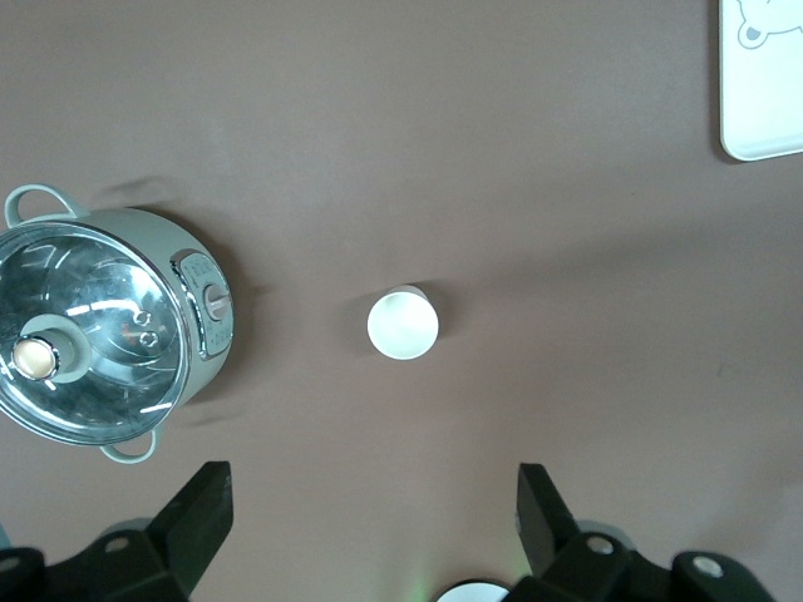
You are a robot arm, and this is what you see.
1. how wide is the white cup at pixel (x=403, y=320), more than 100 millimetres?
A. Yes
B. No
B. No
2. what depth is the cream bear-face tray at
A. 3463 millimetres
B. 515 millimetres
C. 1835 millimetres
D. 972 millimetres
B. 515 millimetres
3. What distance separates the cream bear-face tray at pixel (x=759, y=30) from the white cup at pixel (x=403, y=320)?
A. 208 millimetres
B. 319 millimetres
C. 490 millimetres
C. 490 millimetres
